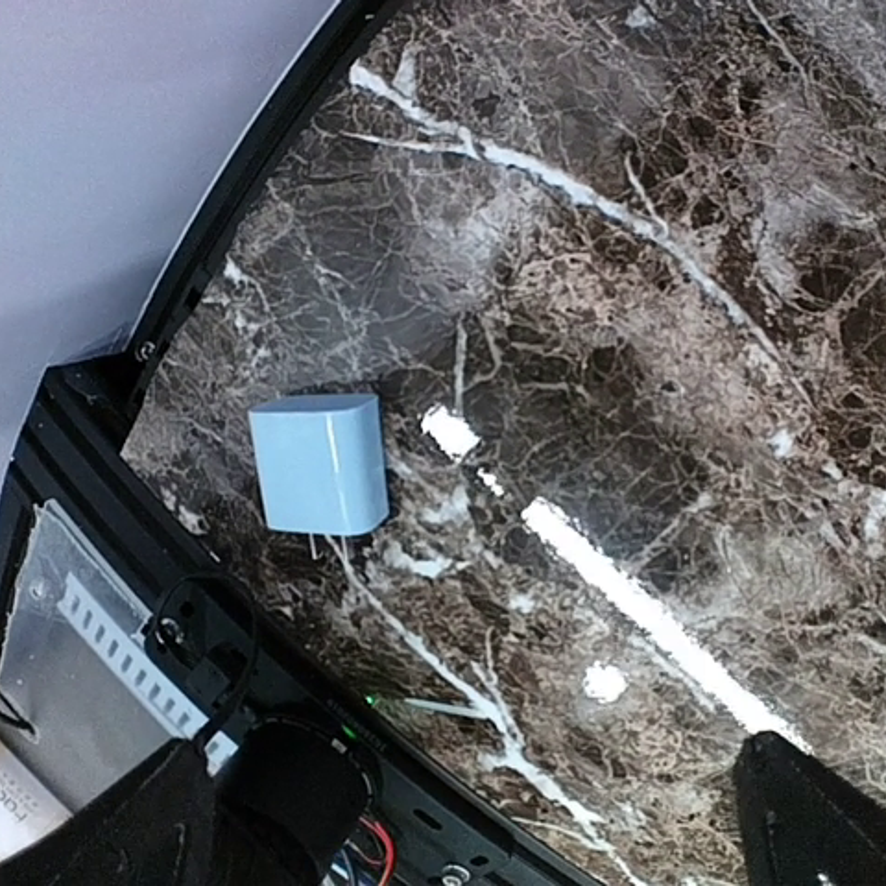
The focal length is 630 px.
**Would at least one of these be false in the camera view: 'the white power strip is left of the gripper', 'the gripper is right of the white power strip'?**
No.

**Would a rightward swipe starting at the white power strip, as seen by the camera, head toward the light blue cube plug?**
Yes.

